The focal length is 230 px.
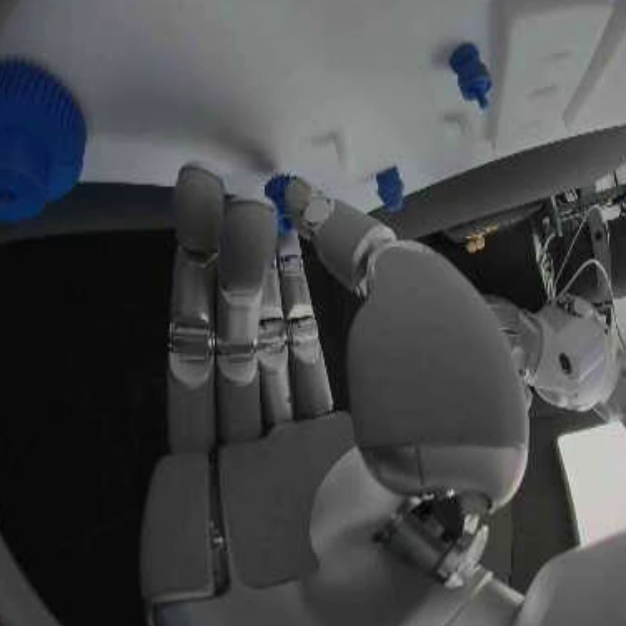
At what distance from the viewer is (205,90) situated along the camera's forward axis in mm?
59

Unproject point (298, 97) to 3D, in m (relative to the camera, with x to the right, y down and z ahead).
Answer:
(-0.007, -0.070, 0.074)

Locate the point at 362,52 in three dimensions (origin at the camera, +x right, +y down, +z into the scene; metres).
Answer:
(0.016, -0.074, 0.056)

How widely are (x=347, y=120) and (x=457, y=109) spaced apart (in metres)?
0.064

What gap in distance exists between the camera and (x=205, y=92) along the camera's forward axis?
2.34 inches

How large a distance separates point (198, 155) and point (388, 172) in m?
0.132

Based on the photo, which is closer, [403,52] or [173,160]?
[403,52]

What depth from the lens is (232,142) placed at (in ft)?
0.296

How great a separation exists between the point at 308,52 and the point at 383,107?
0.161 feet

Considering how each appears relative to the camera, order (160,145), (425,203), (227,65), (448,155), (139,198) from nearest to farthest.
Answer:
(227,65) → (160,145) → (139,198) → (448,155) → (425,203)

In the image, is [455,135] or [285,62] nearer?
[285,62]

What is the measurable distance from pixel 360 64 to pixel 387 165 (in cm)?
9.5

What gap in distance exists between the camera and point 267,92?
68 millimetres

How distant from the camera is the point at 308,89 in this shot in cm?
7.1

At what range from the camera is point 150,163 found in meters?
0.083

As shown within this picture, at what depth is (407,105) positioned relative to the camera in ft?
0.278

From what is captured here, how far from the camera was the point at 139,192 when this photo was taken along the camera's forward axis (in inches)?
3.90

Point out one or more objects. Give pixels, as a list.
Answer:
- blue gear [19, 137]
